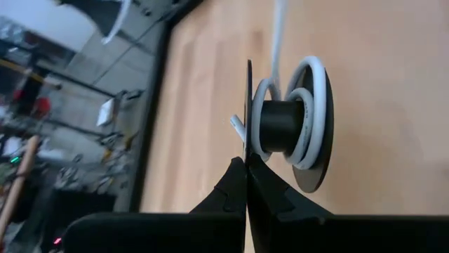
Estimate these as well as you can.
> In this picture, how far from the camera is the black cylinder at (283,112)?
Maybe 0.112 m.
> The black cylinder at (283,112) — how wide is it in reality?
roughly 0.020 m
